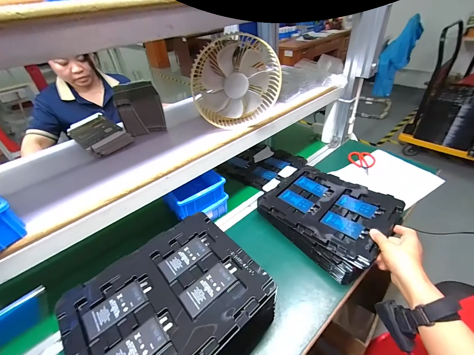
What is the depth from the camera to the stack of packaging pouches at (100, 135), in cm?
54.9
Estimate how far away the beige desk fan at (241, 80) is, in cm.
52.0
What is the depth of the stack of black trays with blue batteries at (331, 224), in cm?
57.8
